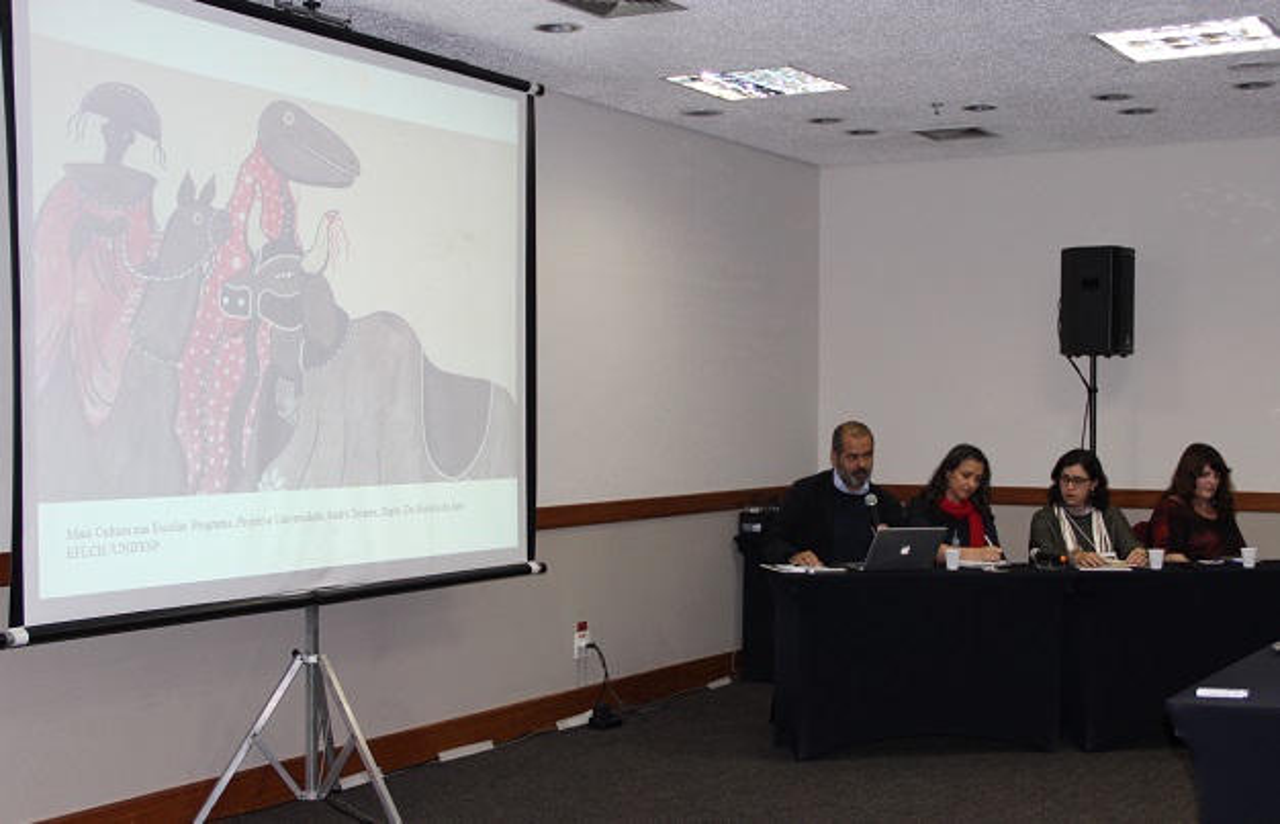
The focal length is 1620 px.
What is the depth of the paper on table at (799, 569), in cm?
621.9
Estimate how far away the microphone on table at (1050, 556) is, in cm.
668.0
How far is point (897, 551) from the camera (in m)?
6.21
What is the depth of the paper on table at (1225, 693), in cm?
378.5
